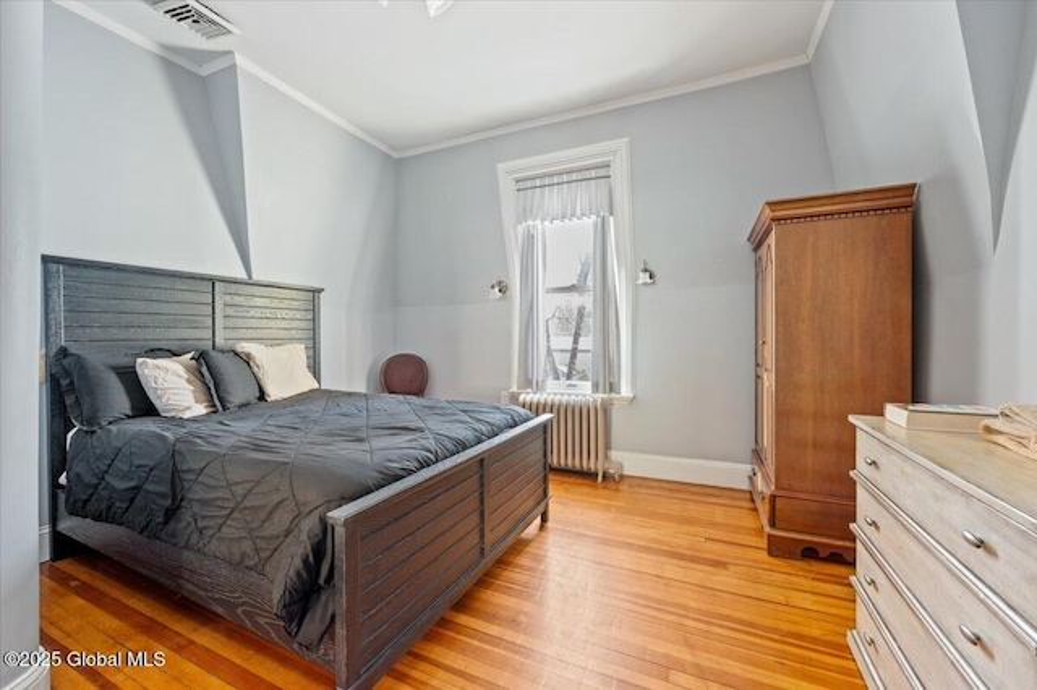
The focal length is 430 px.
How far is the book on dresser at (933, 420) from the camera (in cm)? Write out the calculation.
Edges: (883, 411), (997, 416)
True size ≈ 36.2 cm
Size in the image = √((997 − 883)² + (416 − 411)²) = 114 px
Distance = focal length × true size / size in the image = 430 × 36.2 / 114 = 136.5 cm
